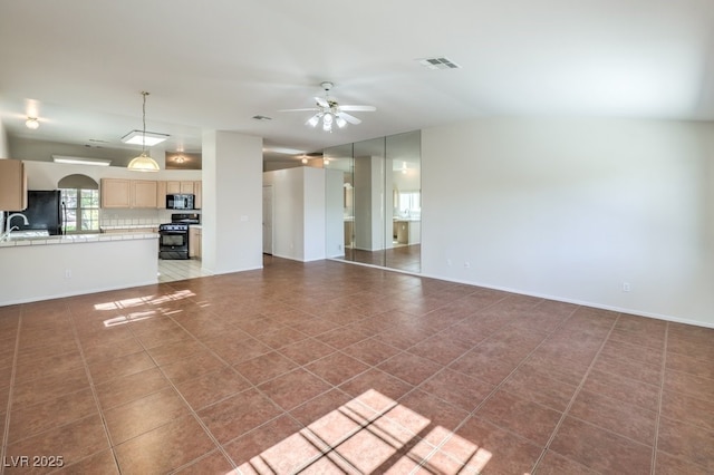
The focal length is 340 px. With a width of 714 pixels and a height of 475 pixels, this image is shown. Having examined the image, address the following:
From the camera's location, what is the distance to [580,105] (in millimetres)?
4312

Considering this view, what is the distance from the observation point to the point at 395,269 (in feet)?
25.2

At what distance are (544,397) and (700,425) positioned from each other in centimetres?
93

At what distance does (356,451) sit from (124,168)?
979 centimetres

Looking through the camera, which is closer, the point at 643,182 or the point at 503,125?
the point at 643,182

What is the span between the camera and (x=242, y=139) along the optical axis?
23.8 ft

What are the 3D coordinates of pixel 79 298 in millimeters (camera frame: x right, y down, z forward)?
(-4311, 946, 5242)

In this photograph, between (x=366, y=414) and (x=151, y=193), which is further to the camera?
(x=151, y=193)

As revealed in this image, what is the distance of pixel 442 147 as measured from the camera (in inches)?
256

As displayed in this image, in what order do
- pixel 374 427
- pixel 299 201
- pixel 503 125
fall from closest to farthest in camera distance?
pixel 374 427 → pixel 503 125 → pixel 299 201

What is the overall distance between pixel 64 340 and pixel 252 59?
142 inches

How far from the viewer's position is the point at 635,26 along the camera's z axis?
2.40 m

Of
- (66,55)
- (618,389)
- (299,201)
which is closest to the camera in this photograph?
(618,389)

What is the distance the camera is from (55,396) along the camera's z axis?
256 cm

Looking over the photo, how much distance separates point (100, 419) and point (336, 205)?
7579mm

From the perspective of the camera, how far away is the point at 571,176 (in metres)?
5.02

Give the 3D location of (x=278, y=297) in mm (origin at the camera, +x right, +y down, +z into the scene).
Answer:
(-1258, 954, 5391)

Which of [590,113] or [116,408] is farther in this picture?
[590,113]

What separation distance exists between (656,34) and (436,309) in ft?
11.7

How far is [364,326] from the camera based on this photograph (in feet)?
13.5

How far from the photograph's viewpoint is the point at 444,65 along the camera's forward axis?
3.57m

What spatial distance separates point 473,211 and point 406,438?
474 cm

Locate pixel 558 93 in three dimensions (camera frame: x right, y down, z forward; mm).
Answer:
(2411, -1729, 4035)
